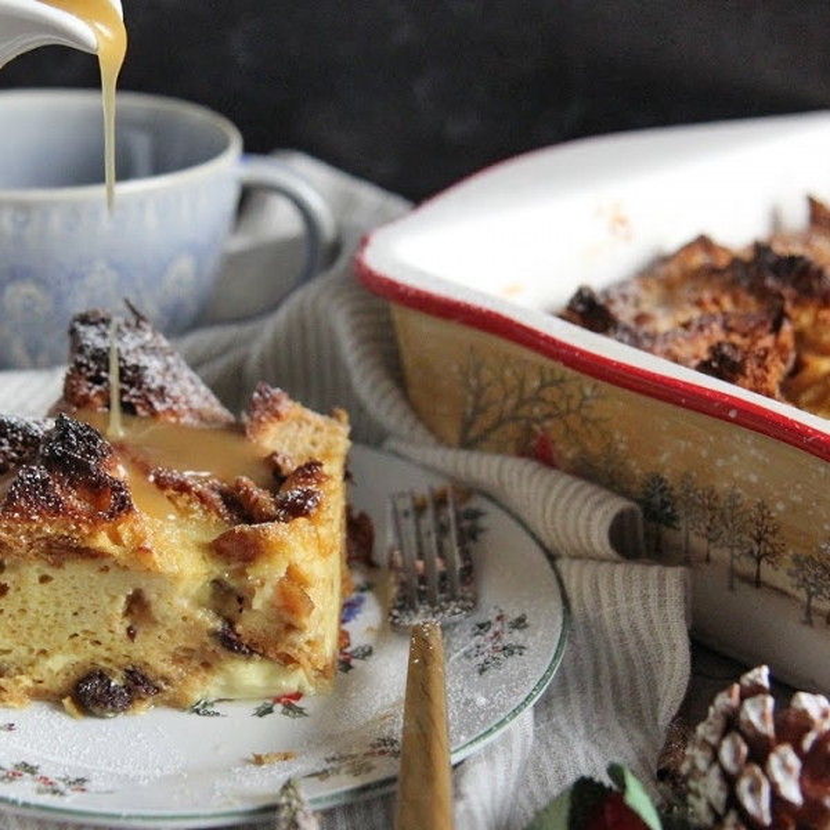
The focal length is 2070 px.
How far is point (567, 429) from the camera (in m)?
0.555
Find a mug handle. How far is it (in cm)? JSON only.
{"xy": [270, 241], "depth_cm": 72.7}
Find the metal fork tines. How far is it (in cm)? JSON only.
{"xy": [428, 559], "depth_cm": 55.0}
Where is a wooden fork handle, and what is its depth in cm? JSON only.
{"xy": [426, 736], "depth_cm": 45.4}
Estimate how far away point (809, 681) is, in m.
0.518
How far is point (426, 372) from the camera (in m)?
0.599
